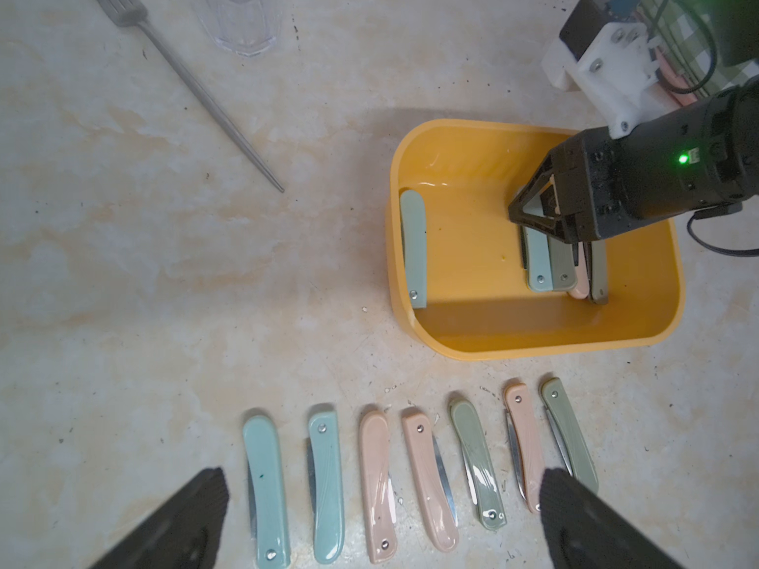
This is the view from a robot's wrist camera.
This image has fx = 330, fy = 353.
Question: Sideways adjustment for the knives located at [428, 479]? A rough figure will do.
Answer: 47 millimeters right

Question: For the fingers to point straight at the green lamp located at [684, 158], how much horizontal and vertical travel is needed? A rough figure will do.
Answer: 160 millimeters right; 66 millimeters up

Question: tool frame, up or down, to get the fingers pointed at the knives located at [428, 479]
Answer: down

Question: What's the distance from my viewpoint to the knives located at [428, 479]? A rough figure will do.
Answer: 253 millimeters

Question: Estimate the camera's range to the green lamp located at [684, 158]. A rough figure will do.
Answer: 166 millimeters

